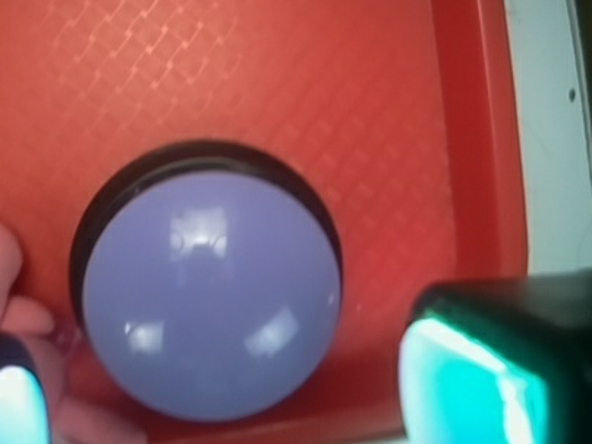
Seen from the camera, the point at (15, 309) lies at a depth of 13.4 cm.
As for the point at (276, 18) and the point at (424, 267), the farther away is the point at (424, 267).
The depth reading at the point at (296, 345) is 13.7 cm.
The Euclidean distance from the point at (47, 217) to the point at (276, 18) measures 10.0 cm.
